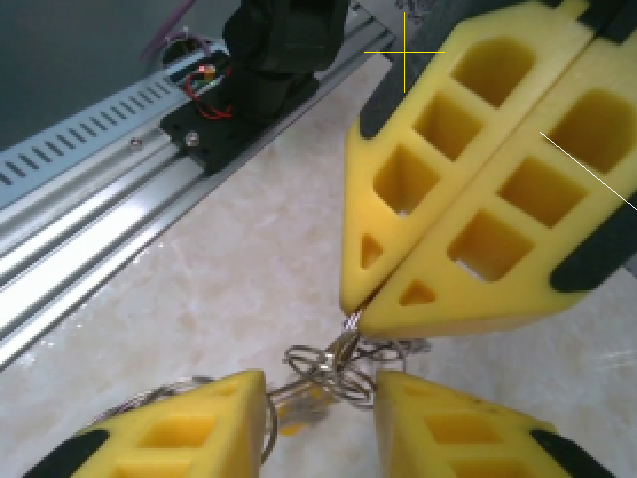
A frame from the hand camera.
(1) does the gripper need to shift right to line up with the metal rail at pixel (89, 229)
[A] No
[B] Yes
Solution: A
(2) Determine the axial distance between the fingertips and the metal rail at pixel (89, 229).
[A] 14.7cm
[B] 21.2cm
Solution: B
